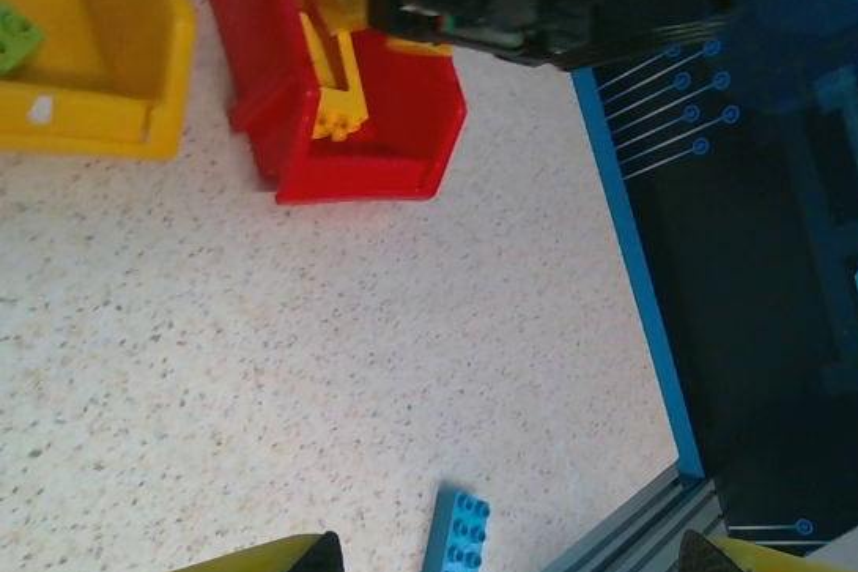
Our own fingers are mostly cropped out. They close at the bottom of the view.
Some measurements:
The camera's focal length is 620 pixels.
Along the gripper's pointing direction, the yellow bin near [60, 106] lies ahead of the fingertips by one hundred ninety-eight millimetres.
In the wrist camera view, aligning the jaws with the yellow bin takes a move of one hundred eighty-nine millimetres to the left and forty-six millimetres up.
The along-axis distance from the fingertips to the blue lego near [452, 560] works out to two hundred ten millimetres.
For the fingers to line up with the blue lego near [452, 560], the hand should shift thirty-seven millimetres to the left.
